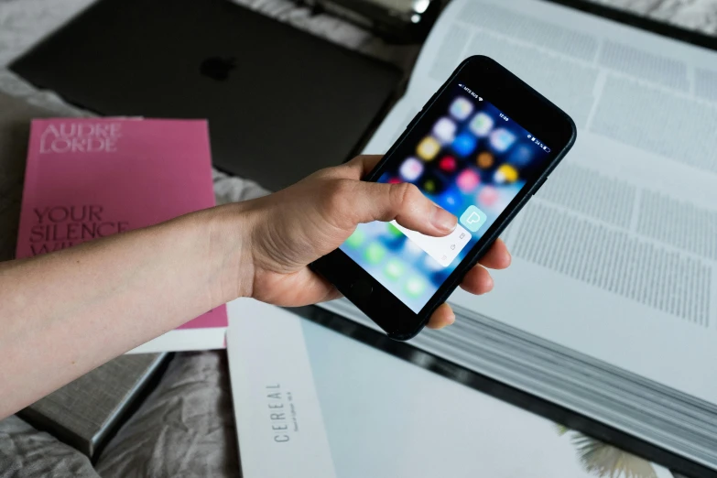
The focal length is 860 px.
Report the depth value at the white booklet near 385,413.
44.8 centimetres
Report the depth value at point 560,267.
49.4 centimetres
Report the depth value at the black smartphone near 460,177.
44.0 centimetres
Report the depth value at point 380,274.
43.9 centimetres
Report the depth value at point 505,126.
43.4 centimetres
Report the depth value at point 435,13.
62.0 centimetres
